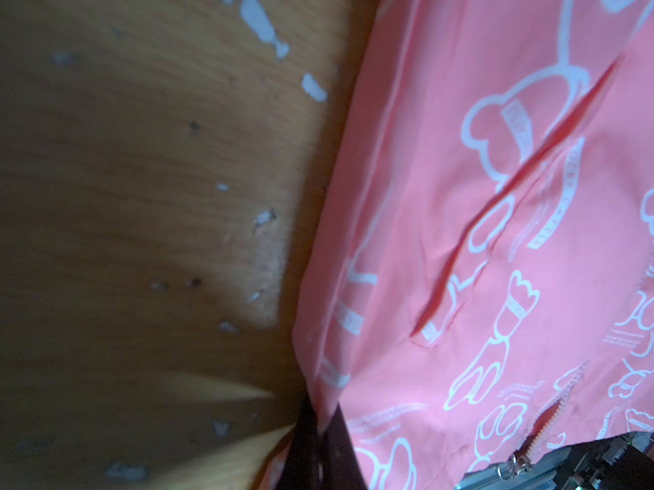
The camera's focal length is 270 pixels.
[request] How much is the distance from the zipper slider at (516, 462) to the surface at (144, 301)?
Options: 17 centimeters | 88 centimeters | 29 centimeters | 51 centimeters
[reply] 29 centimeters
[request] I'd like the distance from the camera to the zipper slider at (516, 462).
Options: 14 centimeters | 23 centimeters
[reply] 23 centimeters
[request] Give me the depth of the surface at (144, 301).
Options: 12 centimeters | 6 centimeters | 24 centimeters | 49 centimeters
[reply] 6 centimeters
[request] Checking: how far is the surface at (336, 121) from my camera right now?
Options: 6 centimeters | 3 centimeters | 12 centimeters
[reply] 6 centimeters
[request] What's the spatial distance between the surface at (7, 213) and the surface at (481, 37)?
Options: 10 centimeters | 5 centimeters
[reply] 10 centimeters
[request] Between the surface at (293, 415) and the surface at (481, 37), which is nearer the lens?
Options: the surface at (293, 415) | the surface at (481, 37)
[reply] the surface at (481, 37)
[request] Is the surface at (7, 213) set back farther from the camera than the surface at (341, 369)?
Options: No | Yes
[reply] No
